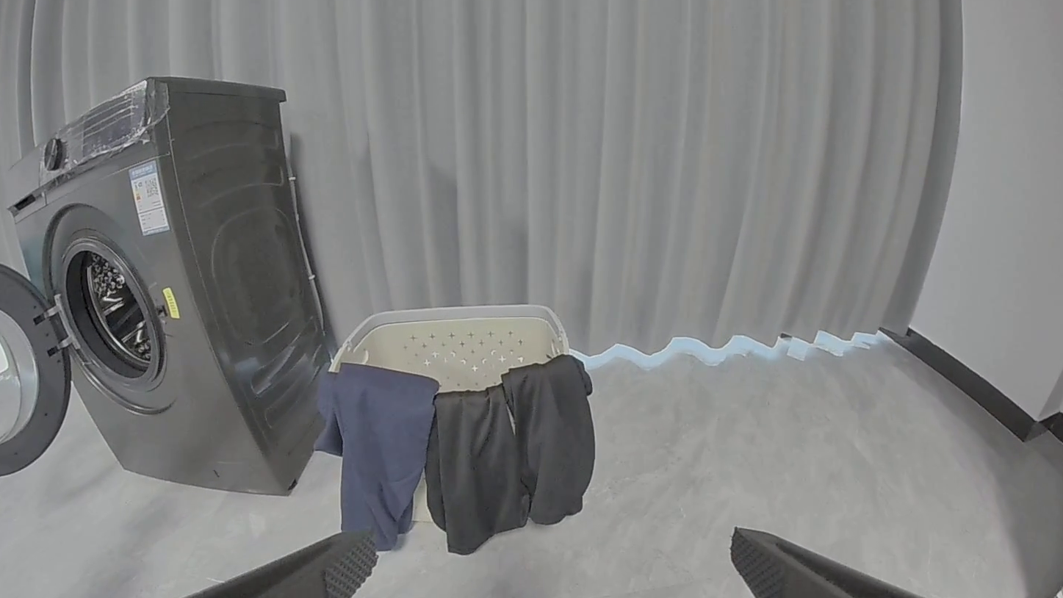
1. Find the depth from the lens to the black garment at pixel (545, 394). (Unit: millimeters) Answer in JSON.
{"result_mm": 533}
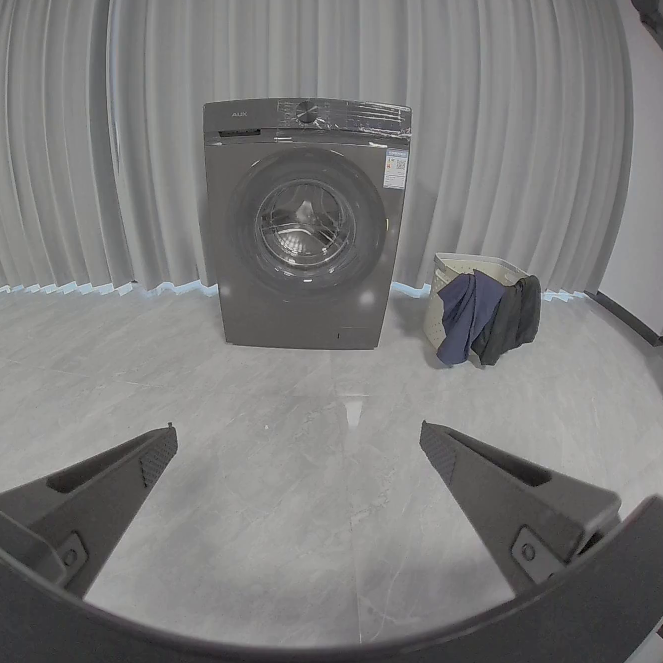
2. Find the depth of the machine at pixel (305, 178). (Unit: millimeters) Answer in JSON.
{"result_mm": 706}
